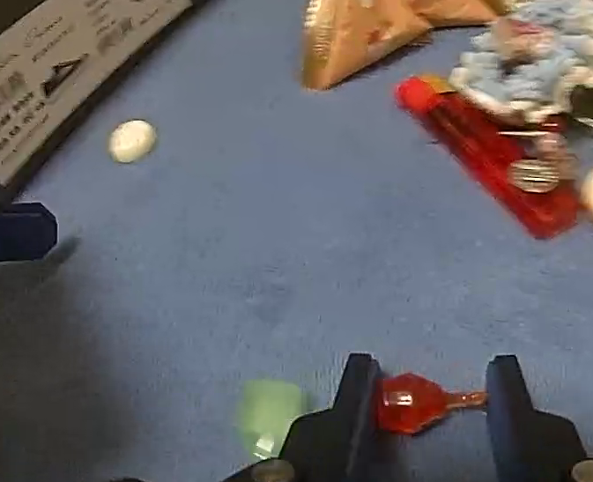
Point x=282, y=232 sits 16.5 cm from the camera.
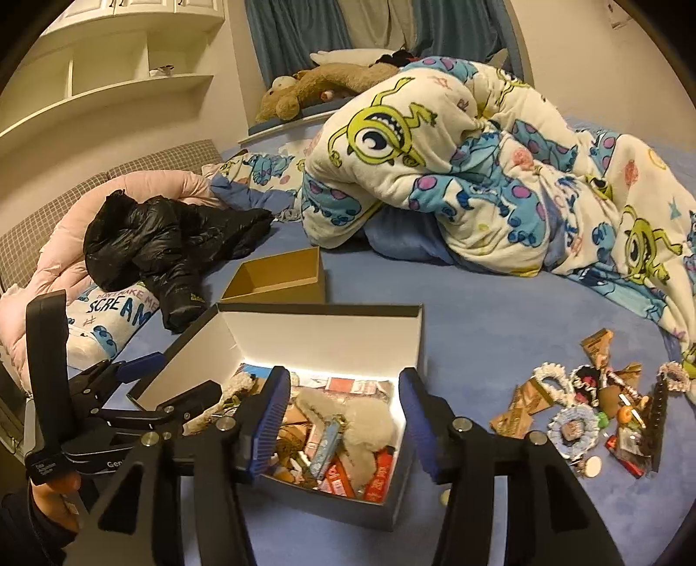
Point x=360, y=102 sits 45.3 cm from the camera.
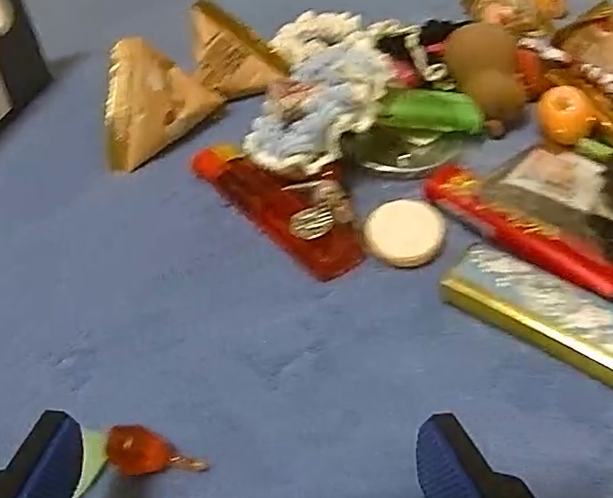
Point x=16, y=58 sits 28.5 cm from the camera.
